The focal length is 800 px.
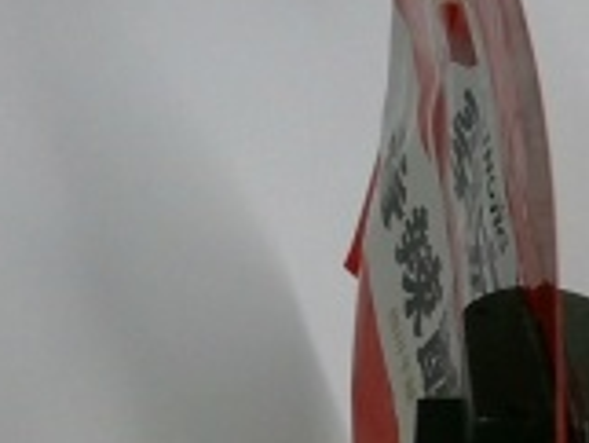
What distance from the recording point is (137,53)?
406 mm

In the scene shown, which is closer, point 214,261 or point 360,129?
point 214,261

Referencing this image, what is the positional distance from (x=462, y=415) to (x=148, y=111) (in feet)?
1.067

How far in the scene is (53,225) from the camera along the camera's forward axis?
0.364m

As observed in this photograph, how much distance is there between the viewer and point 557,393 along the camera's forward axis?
0.079 meters

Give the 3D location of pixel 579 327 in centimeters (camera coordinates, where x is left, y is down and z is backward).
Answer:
(-3.6, 1.3, -9.6)

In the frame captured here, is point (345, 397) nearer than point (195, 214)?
Yes

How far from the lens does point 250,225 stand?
1.228 ft

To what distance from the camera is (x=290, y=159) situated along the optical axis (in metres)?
0.393

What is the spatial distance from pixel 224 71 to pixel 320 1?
2.71 inches

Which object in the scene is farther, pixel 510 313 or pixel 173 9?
pixel 173 9

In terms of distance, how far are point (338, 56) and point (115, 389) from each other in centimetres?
19.9

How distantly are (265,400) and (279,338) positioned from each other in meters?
0.029

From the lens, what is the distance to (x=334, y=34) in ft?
1.405

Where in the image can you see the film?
[459, 177]

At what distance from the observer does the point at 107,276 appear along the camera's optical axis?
0.357m

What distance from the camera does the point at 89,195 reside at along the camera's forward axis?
0.372m

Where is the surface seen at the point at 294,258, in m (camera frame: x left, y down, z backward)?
(-0.001, 0.017, -0.370)
